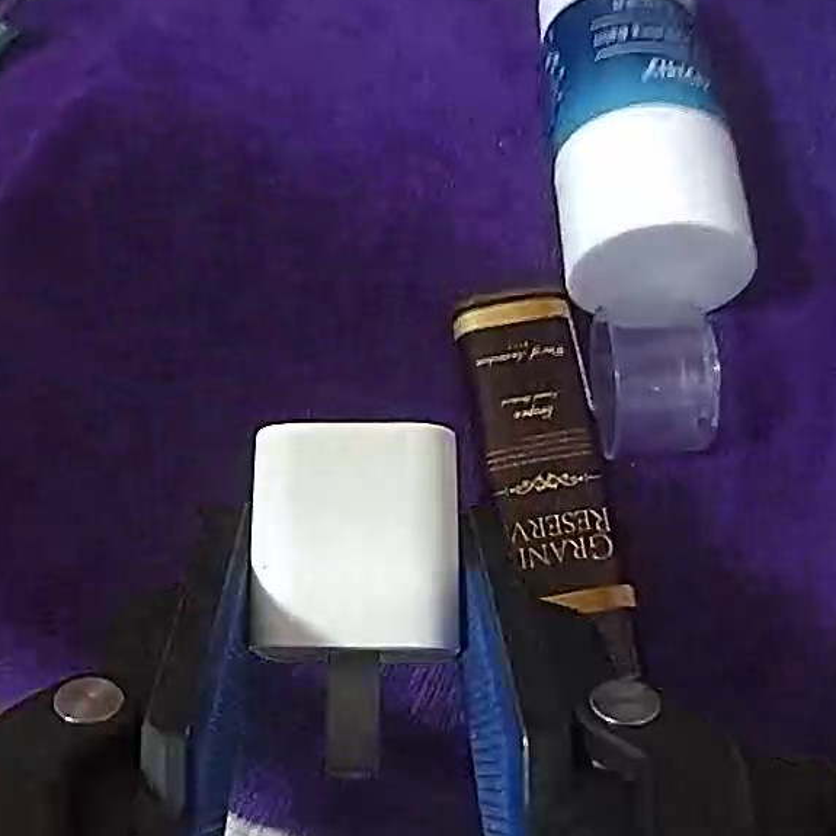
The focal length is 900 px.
Two claims: the white charger block at (358,534) is to the left of the black-and-gold tube, or the white charger block at (358,534) is to the right of the black-and-gold tube, from the camera's view. Which direction appears in the true claim: left or right?
=> left
Which side of the black-and-gold tube, right or left from the camera's view, can a gripper come in from sideways with no risk of bumping the white charger block at (358,534)?
=> right
Facing the same way as the lens, would the blue-and-white bottle at (638,122) be off to your left or right?
=> right
Pulling the blue-and-white bottle at (638,122) to centre it in the picture: is the trailing edge its left or right side?
=> right
